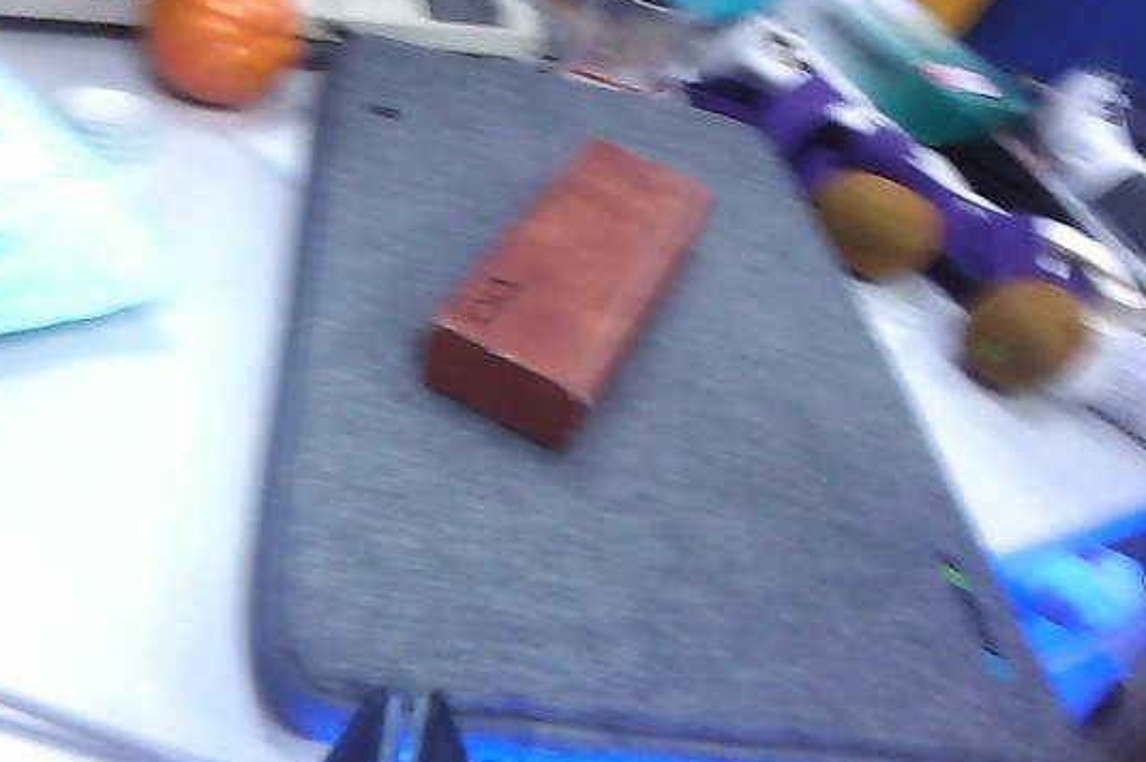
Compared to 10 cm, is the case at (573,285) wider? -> No.
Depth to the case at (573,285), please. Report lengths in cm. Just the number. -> 37.8
